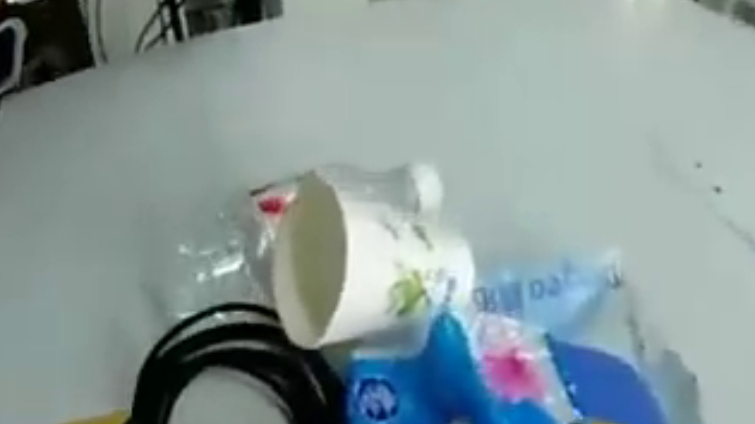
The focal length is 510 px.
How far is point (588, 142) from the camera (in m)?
0.400
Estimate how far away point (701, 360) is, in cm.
23.3
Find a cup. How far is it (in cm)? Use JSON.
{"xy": [363, 267], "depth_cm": 20.4}
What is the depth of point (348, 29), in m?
0.601
